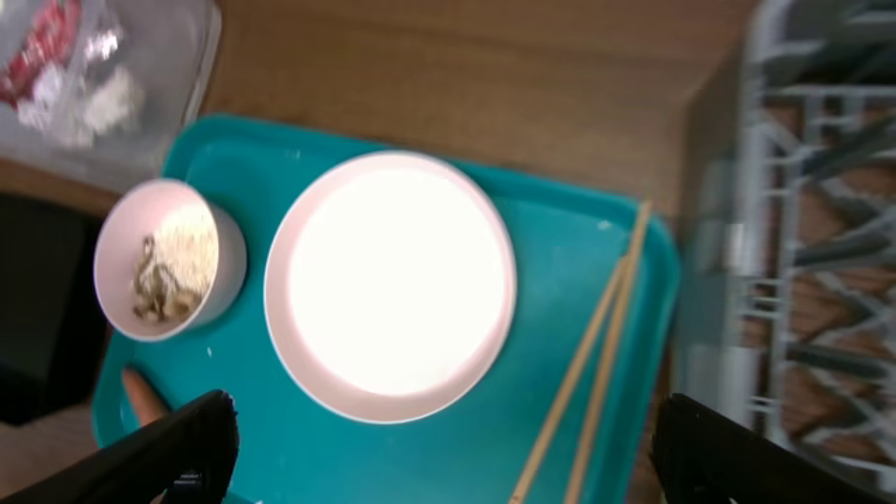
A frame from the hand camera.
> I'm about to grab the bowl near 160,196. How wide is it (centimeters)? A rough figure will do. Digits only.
12
